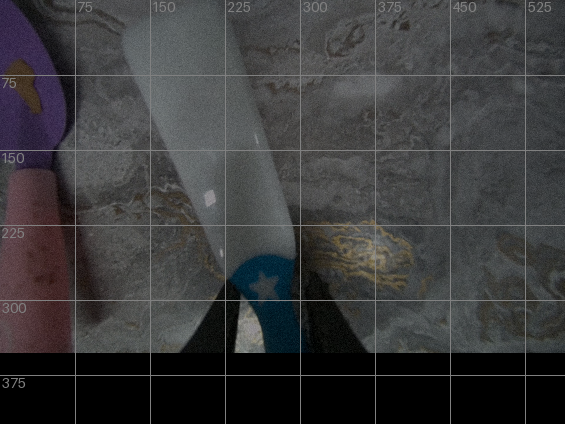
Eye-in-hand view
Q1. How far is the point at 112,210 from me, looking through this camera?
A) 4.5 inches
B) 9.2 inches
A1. A

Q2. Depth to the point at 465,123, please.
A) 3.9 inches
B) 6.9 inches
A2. A

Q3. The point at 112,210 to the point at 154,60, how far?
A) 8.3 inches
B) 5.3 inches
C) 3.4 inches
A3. C

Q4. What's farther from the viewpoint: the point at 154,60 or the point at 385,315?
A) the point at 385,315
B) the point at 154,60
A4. A

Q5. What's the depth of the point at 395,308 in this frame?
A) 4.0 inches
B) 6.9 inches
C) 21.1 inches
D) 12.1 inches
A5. A

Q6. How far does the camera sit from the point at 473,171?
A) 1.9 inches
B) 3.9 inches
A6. B

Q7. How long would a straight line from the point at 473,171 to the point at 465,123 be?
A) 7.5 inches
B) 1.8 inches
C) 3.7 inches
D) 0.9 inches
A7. D

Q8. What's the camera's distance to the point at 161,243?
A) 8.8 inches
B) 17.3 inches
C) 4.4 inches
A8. C

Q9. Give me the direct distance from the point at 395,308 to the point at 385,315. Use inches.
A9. 0.2 inches

